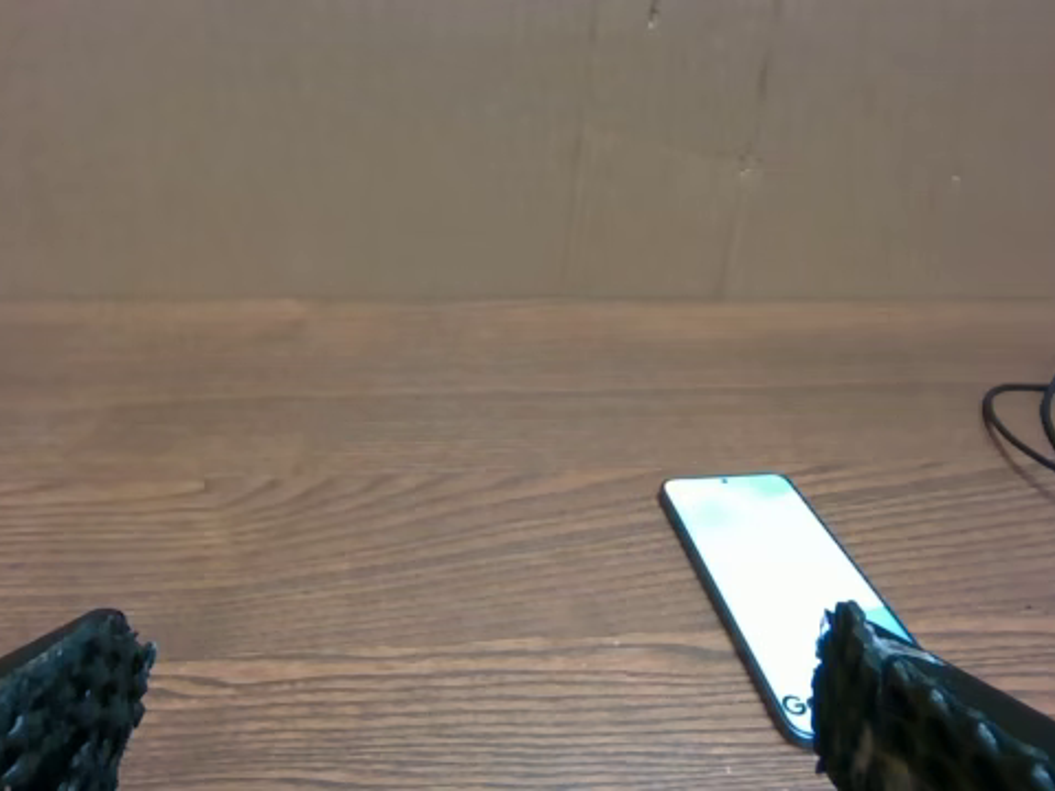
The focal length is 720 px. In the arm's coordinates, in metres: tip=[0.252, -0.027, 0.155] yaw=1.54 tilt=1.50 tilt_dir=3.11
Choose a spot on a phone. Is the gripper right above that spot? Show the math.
Phone: at (776, 570)
Where the gripper would land: below the picture
Error right in the picture ≈ 0.146 m
Error up in the picture ≈ 0.187 m
Picture right, in the arm's axes = (cos(yaw), sin(yaw)) = (cos(1.54), sin(1.54)) = (0.031, 1.000)
Picture up, in the arm's axes = (-sin(yaw), cos(yaw)) = (-1.000, 0.031)
Move = error right × picture right + error up × picture up = 0.146 × (0.031, 1.000) + 0.187 × (-1.000, 0.031) = (-0.182, 0.152) m
New position = tip + move = (0.252, -0.027) + (-0.182, 0.152) = (0.070, 0.125) m
Length of the move = √((-0.182)² + 0.152²) = 0.237 m
Lined up (within 0.02 m)? 0.237 ≥ 0.02, so no
